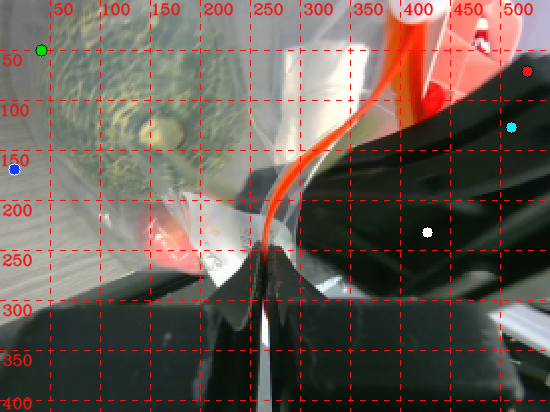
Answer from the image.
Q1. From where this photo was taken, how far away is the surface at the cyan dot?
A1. It's roughly 0.102m from the lens.

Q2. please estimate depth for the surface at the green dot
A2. Close to 0.224m.

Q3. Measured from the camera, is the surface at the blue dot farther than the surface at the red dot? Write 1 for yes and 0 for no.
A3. 1

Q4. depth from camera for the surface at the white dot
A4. 0.128m.

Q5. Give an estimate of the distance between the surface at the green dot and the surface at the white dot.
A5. Looks like 0.262m.

